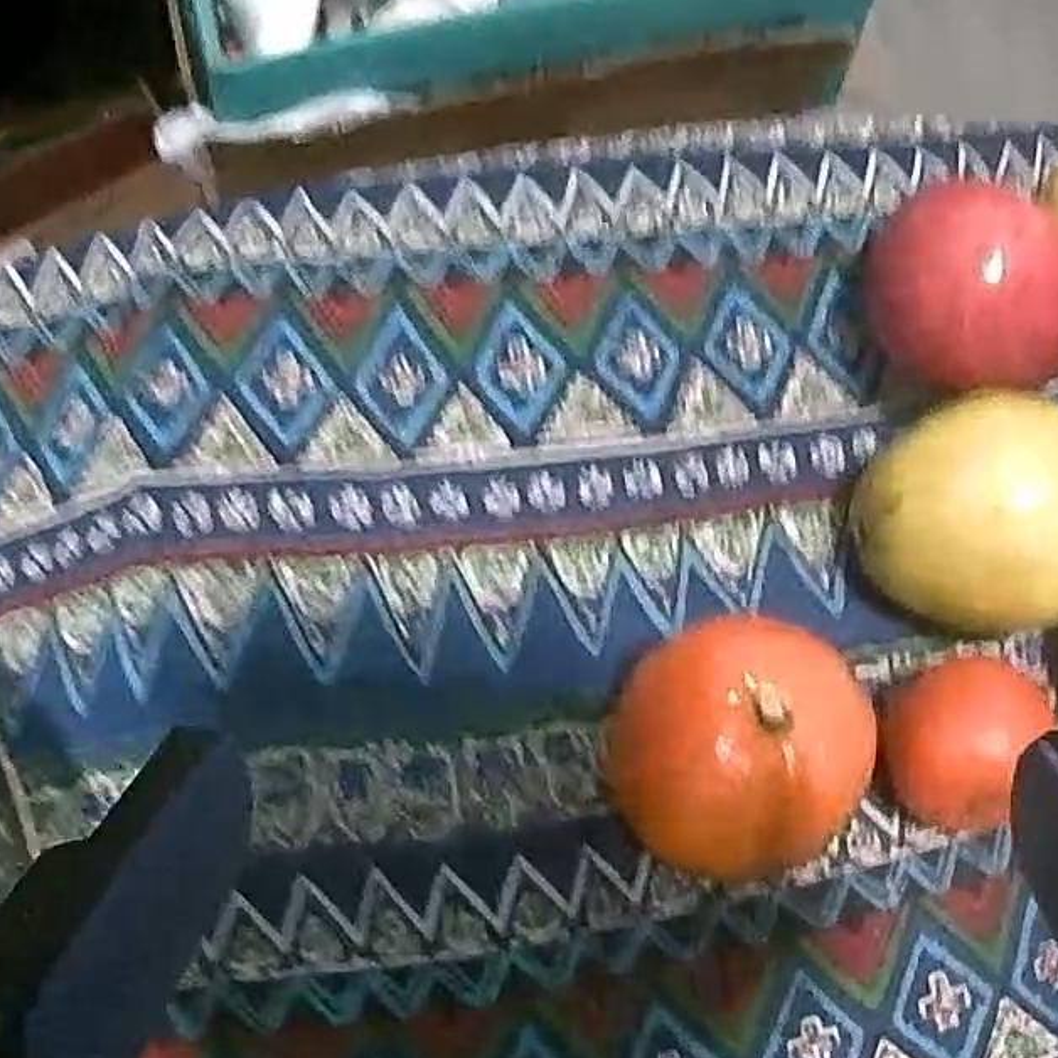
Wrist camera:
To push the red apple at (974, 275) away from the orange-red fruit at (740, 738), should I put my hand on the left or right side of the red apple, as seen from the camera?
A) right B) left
B
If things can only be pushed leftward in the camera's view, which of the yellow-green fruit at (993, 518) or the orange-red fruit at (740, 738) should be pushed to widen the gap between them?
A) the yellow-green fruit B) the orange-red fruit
B
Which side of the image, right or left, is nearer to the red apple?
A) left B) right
B
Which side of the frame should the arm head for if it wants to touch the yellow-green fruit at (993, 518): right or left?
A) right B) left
A
